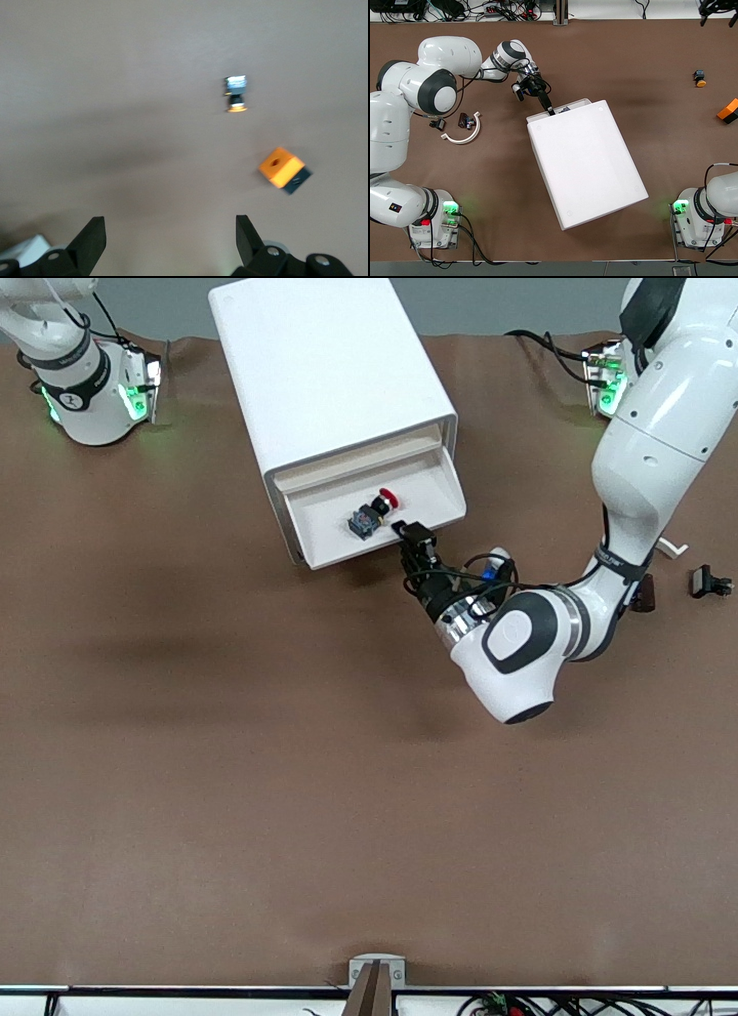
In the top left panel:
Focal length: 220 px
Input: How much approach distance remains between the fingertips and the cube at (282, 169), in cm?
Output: around 31.1 centimetres
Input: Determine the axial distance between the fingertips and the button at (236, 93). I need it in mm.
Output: around 326 millimetres
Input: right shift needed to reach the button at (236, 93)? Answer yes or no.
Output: yes
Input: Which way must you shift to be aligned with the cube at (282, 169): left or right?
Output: right
